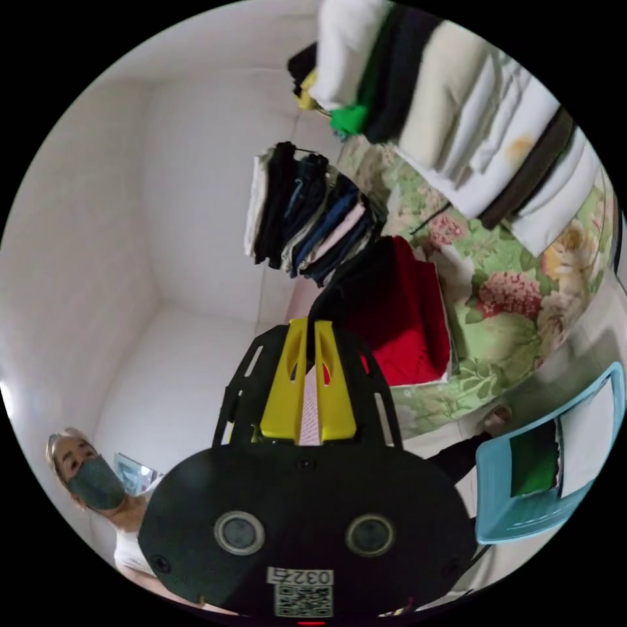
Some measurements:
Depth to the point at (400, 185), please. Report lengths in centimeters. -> 34.2 centimeters
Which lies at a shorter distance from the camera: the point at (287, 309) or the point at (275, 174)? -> the point at (275, 174)
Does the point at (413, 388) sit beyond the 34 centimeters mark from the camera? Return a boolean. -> false
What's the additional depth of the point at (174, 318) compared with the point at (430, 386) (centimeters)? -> 179.8 centimeters
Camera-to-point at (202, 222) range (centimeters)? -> 135.5 centimeters
